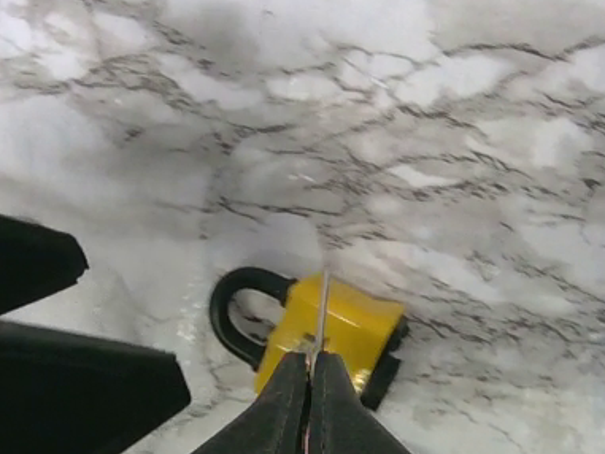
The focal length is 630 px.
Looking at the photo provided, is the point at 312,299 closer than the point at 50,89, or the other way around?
the point at 312,299

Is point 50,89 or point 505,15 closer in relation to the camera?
point 505,15

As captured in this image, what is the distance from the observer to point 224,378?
0.230 metres

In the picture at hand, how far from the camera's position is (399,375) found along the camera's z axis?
21.5cm

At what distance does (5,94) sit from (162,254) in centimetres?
8.2

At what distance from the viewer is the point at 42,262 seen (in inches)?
6.73

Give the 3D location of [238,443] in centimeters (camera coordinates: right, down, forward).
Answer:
(-0.9, 3.2, 9.0)

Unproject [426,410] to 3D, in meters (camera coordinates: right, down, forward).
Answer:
(0.044, 0.065, 0.214)

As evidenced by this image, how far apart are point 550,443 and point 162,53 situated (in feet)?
0.626

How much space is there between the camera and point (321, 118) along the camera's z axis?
214 millimetres

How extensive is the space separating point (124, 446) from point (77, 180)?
0.467 ft

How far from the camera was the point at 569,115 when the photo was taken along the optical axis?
19.6 cm

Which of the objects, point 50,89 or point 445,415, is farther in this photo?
point 50,89

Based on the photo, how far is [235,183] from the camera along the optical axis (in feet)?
0.730

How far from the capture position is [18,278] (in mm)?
169

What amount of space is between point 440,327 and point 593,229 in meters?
0.059

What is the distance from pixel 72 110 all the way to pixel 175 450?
13.2 cm

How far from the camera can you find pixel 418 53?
205 mm

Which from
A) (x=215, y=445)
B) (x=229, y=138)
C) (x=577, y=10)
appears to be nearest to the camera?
(x=215, y=445)

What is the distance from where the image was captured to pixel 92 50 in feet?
0.755

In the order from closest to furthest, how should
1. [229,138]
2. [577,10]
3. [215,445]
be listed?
[215,445], [577,10], [229,138]

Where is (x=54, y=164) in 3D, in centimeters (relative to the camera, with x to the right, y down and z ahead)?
(-9.1, -2.2, 23.7)

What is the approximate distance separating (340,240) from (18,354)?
0.132 metres
